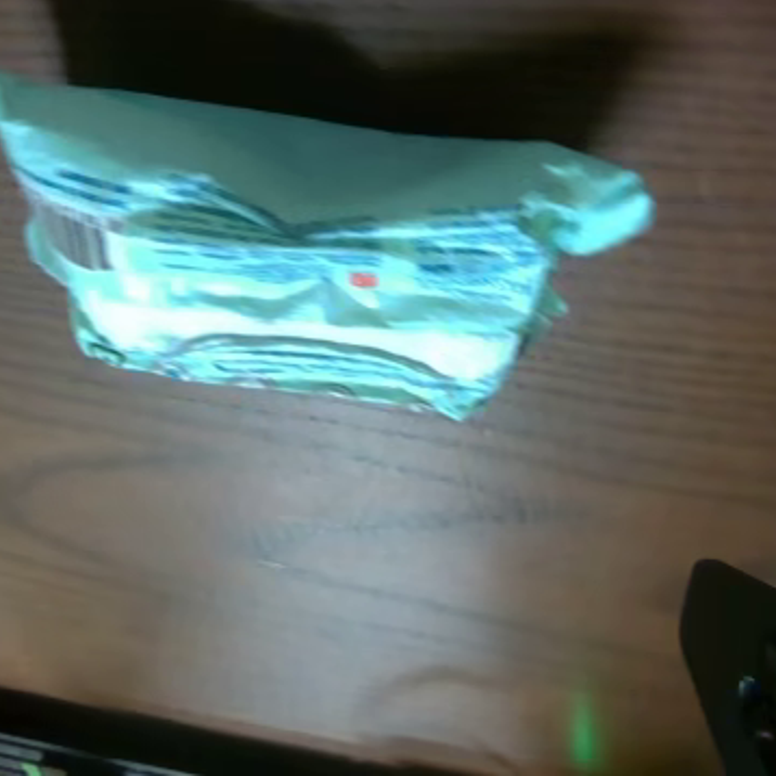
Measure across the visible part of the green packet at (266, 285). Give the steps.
Real span ≈ 5.6 cm
Opposite edges: (253, 383), (289, 117)
Span in the image = √((289 − 253)² + (383 − 117)²) = 268 px
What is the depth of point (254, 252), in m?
0.125
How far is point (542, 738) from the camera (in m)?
0.291
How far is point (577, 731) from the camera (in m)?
0.282
